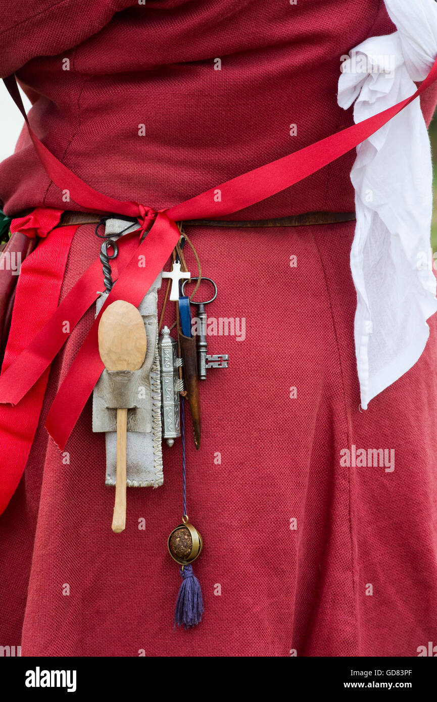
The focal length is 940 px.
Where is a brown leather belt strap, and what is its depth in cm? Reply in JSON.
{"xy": [236, 222], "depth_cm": 94.1}
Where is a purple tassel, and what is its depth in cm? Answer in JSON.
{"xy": [188, 600], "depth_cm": 86.2}
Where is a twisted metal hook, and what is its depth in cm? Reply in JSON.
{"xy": [113, 247], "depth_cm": 91.1}
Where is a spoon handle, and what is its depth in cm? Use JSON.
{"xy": [120, 472], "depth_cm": 82.0}
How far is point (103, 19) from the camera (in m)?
0.841
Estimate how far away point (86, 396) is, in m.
0.855
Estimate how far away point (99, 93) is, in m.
0.902
